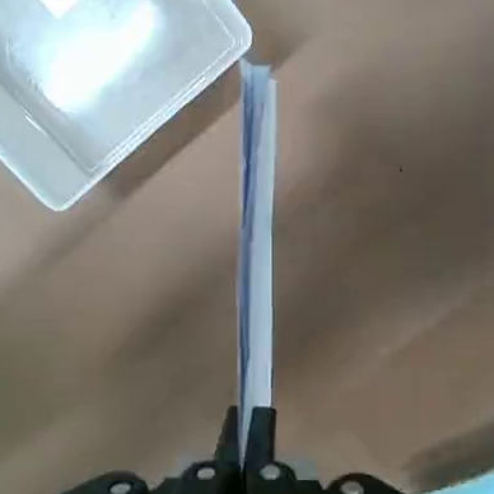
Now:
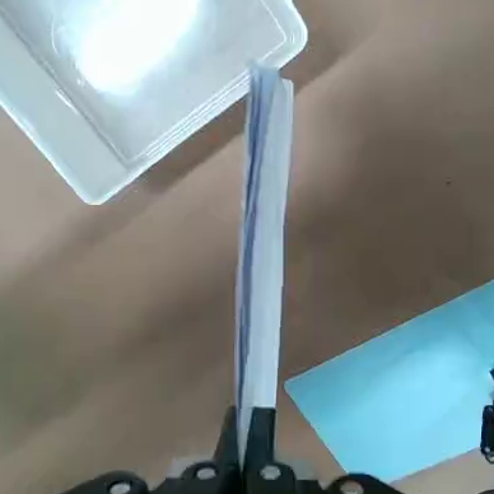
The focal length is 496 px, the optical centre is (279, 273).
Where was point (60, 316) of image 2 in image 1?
[33, 330]
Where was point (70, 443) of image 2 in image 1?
[51, 459]
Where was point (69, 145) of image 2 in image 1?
[31, 157]
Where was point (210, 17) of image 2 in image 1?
[161, 27]
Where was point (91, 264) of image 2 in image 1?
[60, 275]
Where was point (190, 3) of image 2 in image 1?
[141, 15]
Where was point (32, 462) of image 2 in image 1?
[13, 483]
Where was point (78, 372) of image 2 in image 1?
[54, 385]
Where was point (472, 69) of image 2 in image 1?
[412, 63]
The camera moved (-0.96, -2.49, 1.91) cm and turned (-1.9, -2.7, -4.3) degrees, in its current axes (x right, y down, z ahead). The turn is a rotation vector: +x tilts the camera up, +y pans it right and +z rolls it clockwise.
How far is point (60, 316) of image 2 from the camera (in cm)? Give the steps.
Same point in image 1: (33, 330)
Lens distortion: small
Corrected for the turn = (33, 330) rotated by (1.9, 2.7, 4.3) degrees = (59, 295)
Shift in y = 295 - 316 = -21 px
Pixels from centre = 295 - 273 = 22 px
Depth = (focal length * move down - pixels from centre * move ahead) / shift = (496 * (-2.49) - 22 * 1.91) / (-21) = (-1235.04 - 42.02) / (-21) = -1277.06 / (-21) = 60.8 cm
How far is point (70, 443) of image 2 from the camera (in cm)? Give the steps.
Same point in image 1: (51, 459)
Lens distortion: small
Corrected for the turn = (51, 459) rotated by (1.9, 2.7, 4.3) degrees = (69, 421)
Shift in y = 421 - 443 = -22 px
Pixels from centre = 421 - 273 = 148 px
Depth = (focal length * move down - pixels from centre * move ahead) / shift = (496 * (-2.49) - 148 * 1.91) / (-22) = (-1235.04 - 282.68) / (-22) = -1517.72 / (-22) = 69.0 cm
